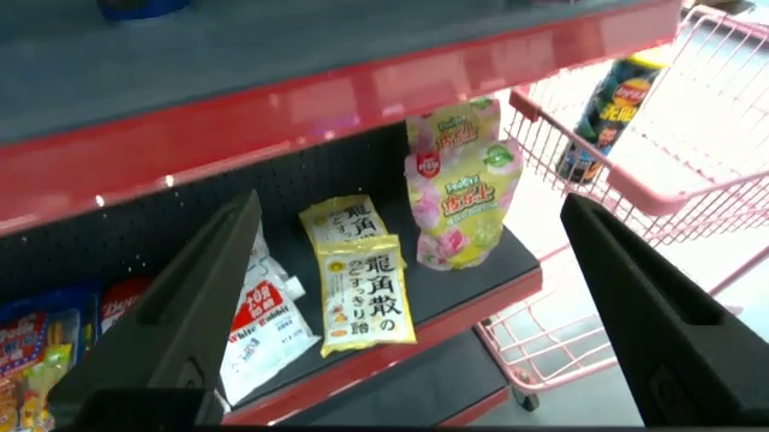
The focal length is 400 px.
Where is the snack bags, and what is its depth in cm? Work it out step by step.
Location: (365, 294)
Endpoints: (322, 300), (404, 287)
Apparent span = √((404 - 322)² + (300 - 287)²) = 83 px
Real span ≈ 12.2 cm
Depth = focal length × real span / apparent span = 400 × 12.2 / 83 = 58.8 cm
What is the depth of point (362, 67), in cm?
24.5
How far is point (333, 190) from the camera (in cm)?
72.3
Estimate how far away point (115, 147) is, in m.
0.207
